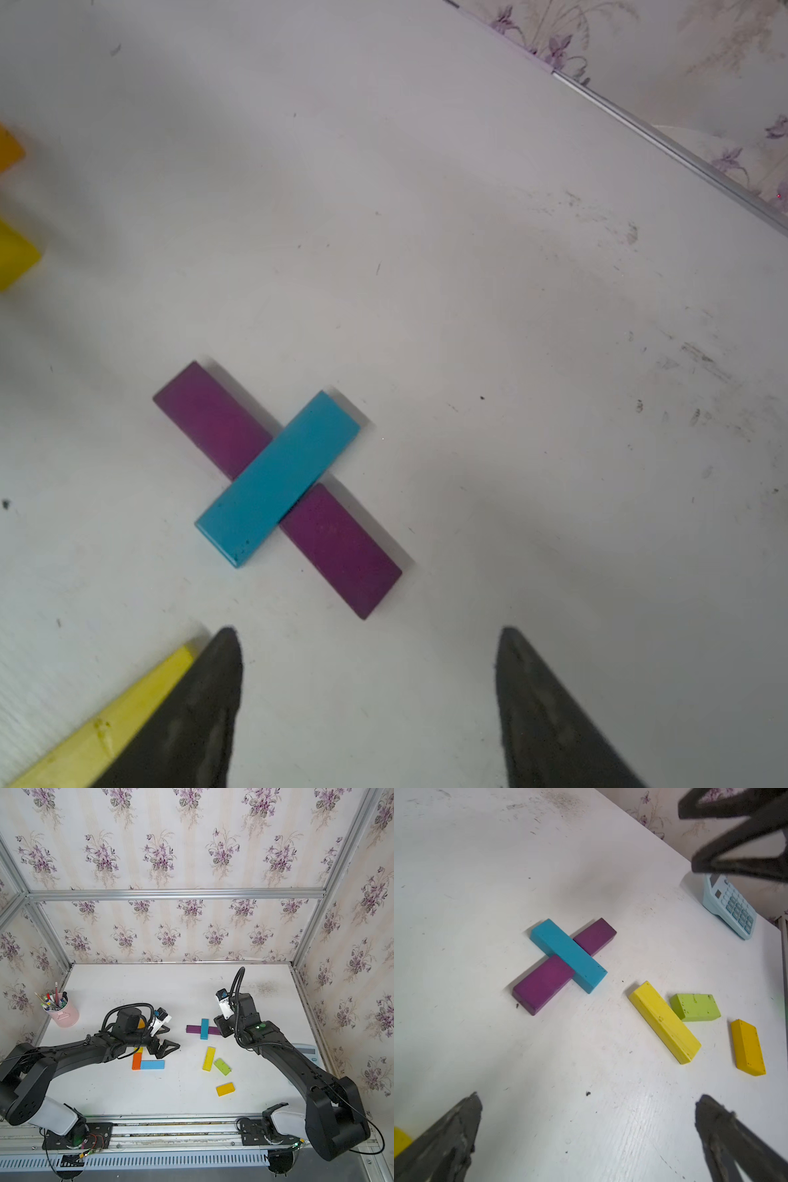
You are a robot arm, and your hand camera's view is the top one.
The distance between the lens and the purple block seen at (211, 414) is 0.236 metres.
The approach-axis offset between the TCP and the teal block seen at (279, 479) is 0.125 metres.
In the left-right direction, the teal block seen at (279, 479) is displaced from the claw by 0.043 metres left.
